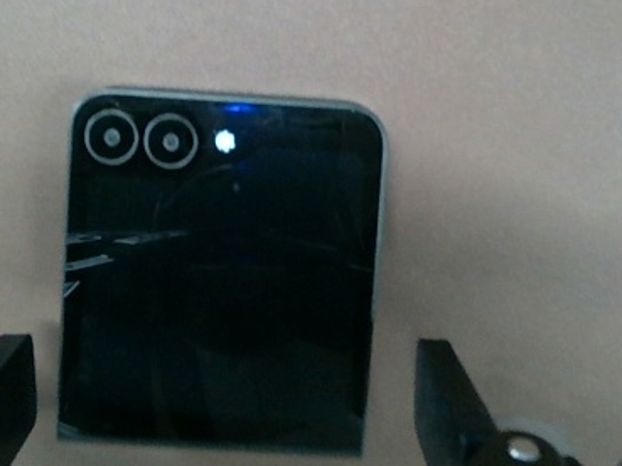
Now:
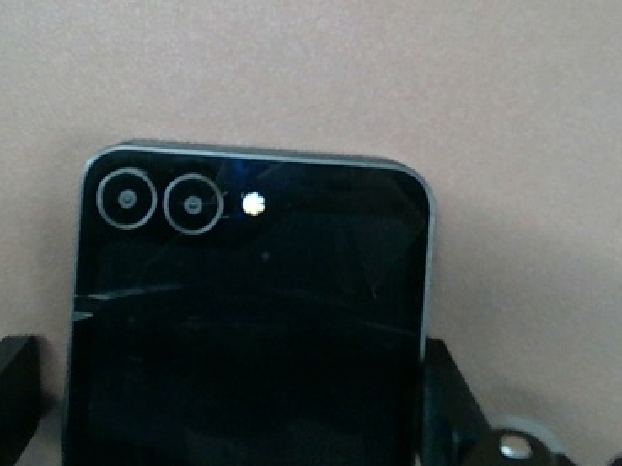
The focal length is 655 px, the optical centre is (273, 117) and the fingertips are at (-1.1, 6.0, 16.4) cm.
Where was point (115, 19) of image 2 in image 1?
out of view
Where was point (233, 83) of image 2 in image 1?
[203, 32]
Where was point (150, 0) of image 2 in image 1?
out of view
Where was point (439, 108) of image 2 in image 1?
[391, 51]
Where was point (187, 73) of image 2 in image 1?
[161, 23]
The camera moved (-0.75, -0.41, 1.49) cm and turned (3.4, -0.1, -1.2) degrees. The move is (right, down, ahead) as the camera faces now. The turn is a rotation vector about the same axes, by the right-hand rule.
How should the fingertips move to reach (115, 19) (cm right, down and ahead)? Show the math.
Match in image 1: out of view, so can't triangulate
Depth by eye ≈ 14.7 cm
Right of the camera = (x - centre x) * depth / focal length = (115 - 273) * 14.7 / 655 = -3.5 cm
Down from the camera = (y - centre y) * depth / focal length = (19 - 117) * 14.7 / 655 = -2.2 cm
From the fingertips = (right, down, depth) - fingertips = (-3.5, -2.2, 14.7) - (-1.1, 6.0, 16.4) = (-2.4, -8.2, -1.7) cm
Is that point where the fingertips would close? no
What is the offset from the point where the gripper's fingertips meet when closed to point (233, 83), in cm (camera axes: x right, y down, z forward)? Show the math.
Match in image 1: (203, 32)
Lens distortion: small
Corrected for the turn = (203, 32) rotated by (-3.4, 0.1, 1.2) degrees = (206, 70)
Parallax in x = 206 - 233 = -27 px
Pixels from centre = 206 - 273 = -67 px
Depth = (focal length * move right - pixels from centre * move ahead) / parallax = (655 * (-0.75) - (-67) * 1.49) / (-27) = (-491.25 - (-99.83)) / (-27) = -391.42 / (-27) = 14.5 cm
Right of the camera = (x - centre x) * depth / focal length = (233 - 273) * 14.5 / 655 = -0.9 cm
Down from the camera = (y - centre y) * depth / focal length = (83 - 117) * 14.5 / 655 = -0.8 cm
From the fingertips = (right, down, depth) - fingertips = (-0.9, -0.8, 14.5) - (-1.1, 6.0, 16.4) = (0.2, -6.8, -1.9) cm
Is that point where the fingertips would close? no
